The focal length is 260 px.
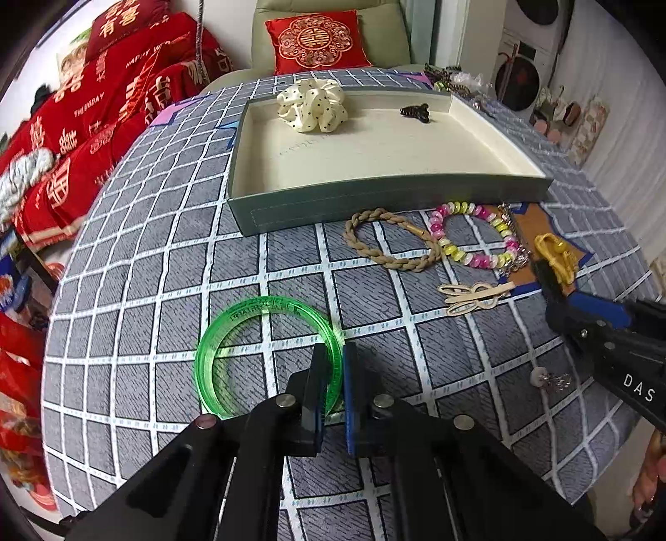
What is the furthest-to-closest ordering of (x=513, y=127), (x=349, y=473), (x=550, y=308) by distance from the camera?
1. (x=513, y=127)
2. (x=550, y=308)
3. (x=349, y=473)

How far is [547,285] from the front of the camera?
0.456 feet

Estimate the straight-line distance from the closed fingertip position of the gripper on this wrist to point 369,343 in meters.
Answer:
0.02

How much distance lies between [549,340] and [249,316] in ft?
0.64

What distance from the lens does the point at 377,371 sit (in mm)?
124

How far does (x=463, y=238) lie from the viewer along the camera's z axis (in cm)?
16.8

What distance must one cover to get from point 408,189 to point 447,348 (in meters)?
0.10

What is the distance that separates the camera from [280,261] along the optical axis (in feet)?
0.52

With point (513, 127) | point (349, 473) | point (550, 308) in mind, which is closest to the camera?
point (349, 473)

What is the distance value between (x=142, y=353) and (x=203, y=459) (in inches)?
4.58

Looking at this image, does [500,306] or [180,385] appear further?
[500,306]

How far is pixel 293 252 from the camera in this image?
0.530 feet

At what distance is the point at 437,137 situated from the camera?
0.794 ft

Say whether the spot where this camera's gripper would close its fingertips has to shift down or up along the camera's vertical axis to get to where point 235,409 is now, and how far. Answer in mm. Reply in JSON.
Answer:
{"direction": "down", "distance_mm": 29}

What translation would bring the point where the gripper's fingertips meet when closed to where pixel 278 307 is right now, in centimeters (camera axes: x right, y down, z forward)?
(-3.2, -2.2, 1.1)

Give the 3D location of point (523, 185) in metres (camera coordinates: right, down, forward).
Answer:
(0.166, -0.088, 0.170)

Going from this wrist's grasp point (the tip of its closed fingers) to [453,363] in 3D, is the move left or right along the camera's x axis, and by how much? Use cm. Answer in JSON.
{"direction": "right", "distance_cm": 6.3}

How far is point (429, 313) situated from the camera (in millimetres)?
138

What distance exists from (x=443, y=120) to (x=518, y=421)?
350 millimetres

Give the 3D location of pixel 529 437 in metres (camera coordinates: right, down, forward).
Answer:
(0.113, 0.089, 0.097)

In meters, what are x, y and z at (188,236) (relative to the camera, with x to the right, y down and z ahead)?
(-0.114, -0.038, 0.172)

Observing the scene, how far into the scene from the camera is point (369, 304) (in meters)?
0.14

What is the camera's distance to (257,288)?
0.488 ft

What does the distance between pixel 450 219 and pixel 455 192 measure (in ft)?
0.07

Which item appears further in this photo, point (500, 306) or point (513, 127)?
point (513, 127)

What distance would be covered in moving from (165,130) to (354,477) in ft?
1.64

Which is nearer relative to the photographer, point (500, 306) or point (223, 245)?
point (500, 306)
